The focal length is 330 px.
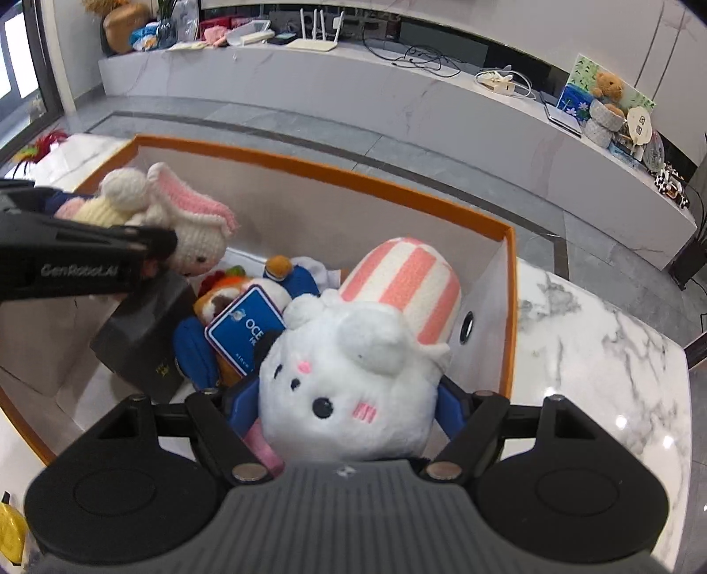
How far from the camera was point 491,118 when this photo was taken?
0.894m

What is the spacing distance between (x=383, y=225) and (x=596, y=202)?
116.9 cm

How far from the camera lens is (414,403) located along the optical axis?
92 mm

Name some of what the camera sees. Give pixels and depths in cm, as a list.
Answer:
- pink-striped hat (405, 283): 10.4 cm
- blue tag (248, 322): 14.5 cm
- box (309, 170): 17.7 cm
- black case (146, 336): 14.1 cm

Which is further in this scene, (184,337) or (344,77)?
(344,77)

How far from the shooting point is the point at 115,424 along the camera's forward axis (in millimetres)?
64

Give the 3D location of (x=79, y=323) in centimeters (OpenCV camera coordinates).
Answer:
(-19.1, 2.1, 17.1)

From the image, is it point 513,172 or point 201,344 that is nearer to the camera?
point 201,344

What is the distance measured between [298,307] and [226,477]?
5.9 cm

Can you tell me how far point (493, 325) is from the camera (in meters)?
0.150

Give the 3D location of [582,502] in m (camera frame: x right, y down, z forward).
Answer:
(0.041, 0.037, 0.038)

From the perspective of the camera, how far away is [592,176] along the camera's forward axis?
0.852 meters

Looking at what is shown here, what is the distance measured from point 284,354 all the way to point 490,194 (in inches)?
43.13

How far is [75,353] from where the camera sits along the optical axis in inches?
6.76

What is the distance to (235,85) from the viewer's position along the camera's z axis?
1.155 m

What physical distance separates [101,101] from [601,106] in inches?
102.79

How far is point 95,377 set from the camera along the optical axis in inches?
6.87

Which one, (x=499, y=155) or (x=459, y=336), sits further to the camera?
(x=499, y=155)
